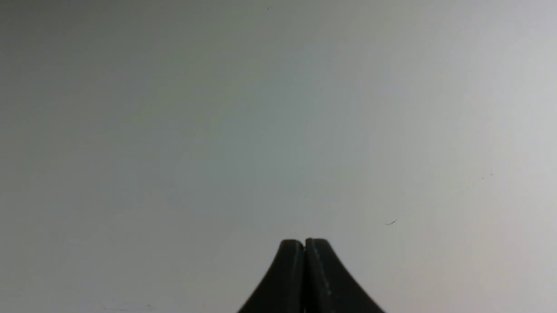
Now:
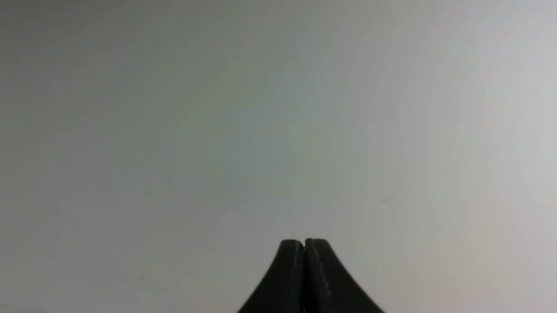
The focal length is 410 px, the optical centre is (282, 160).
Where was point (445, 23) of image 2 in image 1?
[504, 193]
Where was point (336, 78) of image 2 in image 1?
[406, 245]
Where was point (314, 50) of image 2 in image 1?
[383, 221]
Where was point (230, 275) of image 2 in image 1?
out of view
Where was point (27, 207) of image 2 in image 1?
out of view
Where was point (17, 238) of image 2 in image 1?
out of view
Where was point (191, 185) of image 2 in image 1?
out of view
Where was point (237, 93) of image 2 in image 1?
hidden
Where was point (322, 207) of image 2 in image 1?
out of view
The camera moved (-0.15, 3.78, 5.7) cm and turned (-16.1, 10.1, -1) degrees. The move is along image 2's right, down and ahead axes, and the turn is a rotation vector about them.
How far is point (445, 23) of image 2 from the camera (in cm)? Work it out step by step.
Same point in image 1: (504, 193)
Lens distortion: small
Corrected for the turn = (504, 193) rotated by (16.1, -10.1, 1) degrees = (421, 81)
Parallax in y = 81 − 23 = 58 px
Pixels from centre = 81 − 160 = -79 px
Depth = (focal length × move down − pixels from centre × move ahead) / parallax = (410 × 3.78 − (-79) × 5.7) / 58 = (1549.8 − (-450.3)) / 58 = 2000.1 / 58 = 34.5 cm
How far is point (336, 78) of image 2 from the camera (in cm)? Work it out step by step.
Same point in image 1: (406, 245)
Lens distortion: small
Corrected for the turn = (406, 245) rotated by (16.1, -10.1, 1) degrees = (328, 129)
Parallax in y = 129 − 78 = 51 px
Pixels from centre = 129 − 160 = -31 px
Depth = (focal length × move down − pixels from centre × move ahead) / parallax = (410 × 3.78 − (-31) × 5.7) / 51 = (1549.8 − (-176.7)) / 51 = 1726.5 / 51 = 33.9 cm
